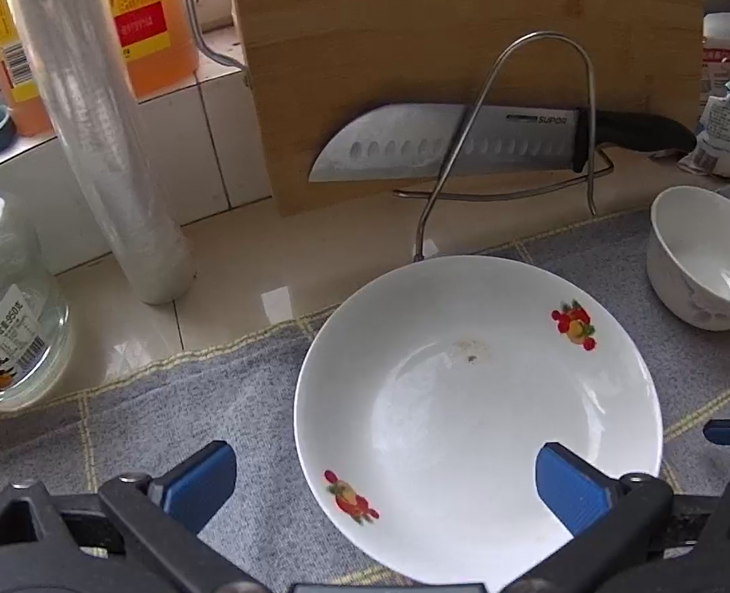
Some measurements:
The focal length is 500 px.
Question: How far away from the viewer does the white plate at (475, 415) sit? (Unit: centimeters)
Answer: Around 25.2 cm.

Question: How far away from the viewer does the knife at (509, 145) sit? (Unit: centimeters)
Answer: Around 29.3 cm.

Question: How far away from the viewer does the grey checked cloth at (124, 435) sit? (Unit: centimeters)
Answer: Around 25.3 cm.

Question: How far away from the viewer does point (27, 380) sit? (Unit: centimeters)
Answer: Around 25.9 cm.

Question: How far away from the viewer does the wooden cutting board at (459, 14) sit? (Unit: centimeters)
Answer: Around 24.6 cm.

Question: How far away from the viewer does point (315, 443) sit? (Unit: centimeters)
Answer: Around 22.2 cm.

